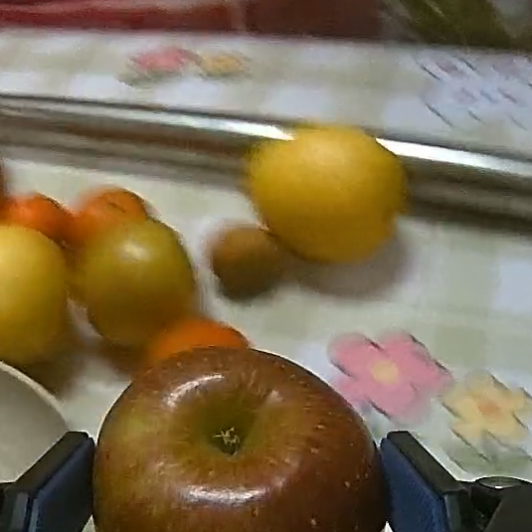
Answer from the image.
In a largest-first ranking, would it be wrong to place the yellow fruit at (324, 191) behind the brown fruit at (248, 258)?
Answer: yes
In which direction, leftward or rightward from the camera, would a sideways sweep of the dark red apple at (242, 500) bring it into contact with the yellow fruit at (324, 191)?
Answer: rightward
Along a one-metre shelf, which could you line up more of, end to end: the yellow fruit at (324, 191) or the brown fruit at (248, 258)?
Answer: the brown fruit
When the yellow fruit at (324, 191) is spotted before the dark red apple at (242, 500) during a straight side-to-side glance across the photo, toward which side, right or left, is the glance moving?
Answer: left
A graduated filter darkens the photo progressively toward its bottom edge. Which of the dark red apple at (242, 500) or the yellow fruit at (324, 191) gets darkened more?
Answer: the dark red apple
